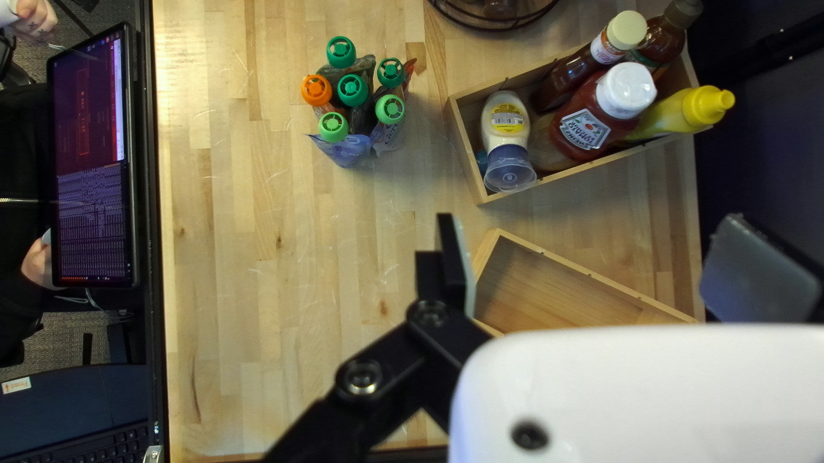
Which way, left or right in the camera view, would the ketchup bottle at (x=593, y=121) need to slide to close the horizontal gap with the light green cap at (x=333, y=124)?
Left

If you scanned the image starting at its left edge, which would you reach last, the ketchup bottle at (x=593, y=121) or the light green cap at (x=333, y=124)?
The ketchup bottle

